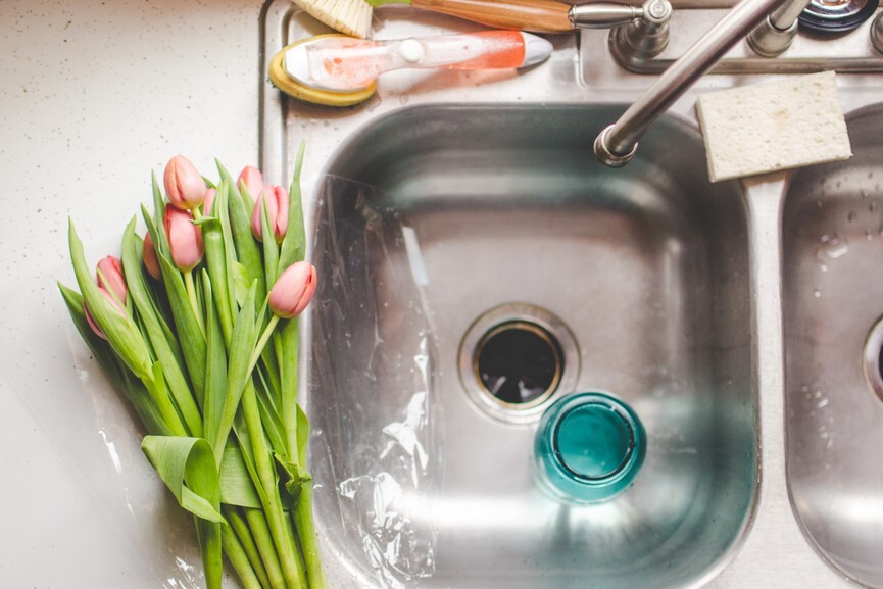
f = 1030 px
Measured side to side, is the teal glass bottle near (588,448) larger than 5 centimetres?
yes
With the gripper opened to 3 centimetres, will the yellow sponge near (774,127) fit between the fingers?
no
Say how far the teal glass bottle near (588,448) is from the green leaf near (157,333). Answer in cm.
40
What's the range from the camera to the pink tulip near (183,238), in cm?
75
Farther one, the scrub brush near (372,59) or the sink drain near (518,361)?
sink drain
